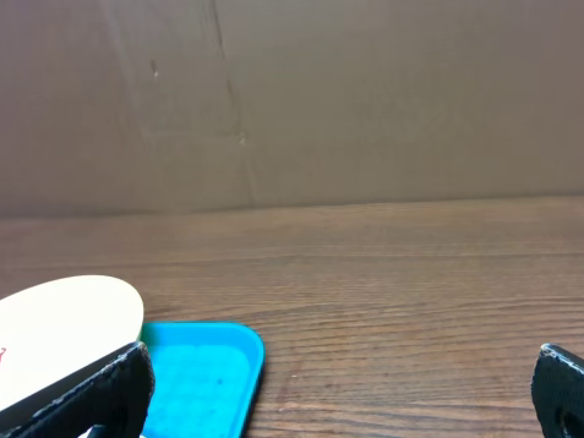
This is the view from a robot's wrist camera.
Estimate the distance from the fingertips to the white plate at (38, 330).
15.9 inches
